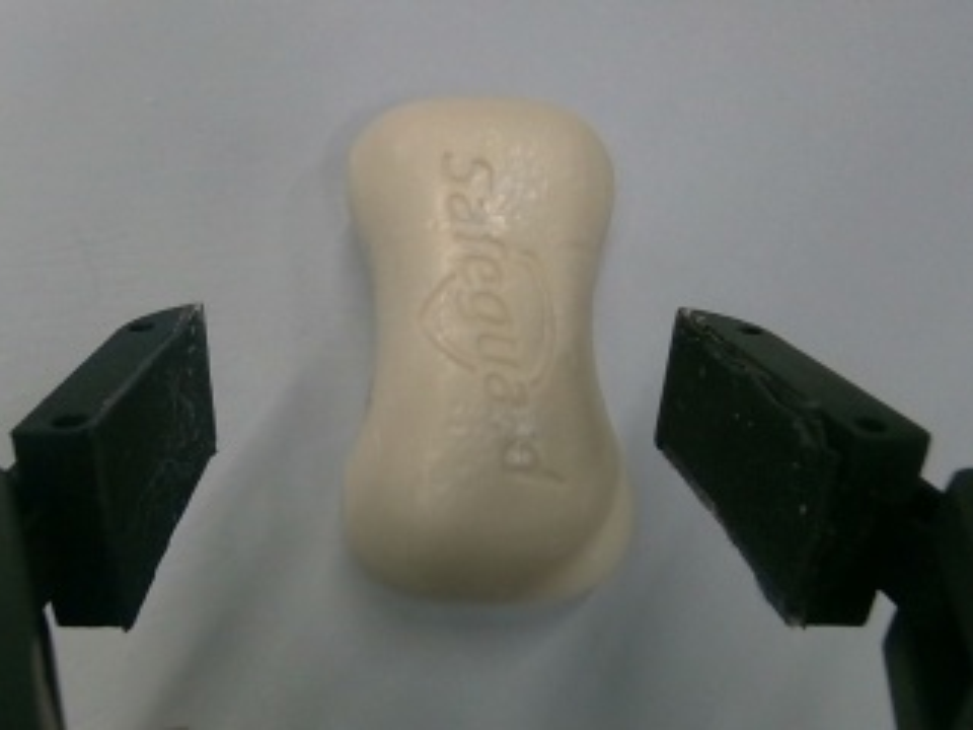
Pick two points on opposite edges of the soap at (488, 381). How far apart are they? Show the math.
True span ≈ 8.9 cm
Edge pixels: (488, 98), (488, 600)
Apparent span = 600 − 98 = 502 px
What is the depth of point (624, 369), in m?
0.14
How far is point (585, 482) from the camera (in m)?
0.11
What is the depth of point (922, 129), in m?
0.16
